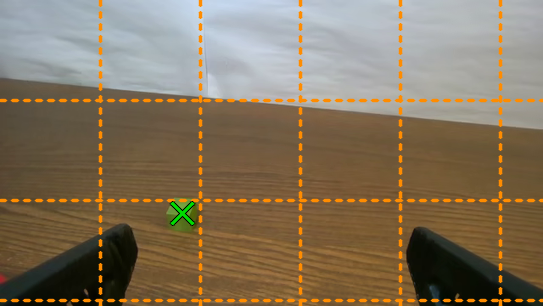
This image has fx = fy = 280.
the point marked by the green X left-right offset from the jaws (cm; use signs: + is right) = -10.8
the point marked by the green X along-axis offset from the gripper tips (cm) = 14.5
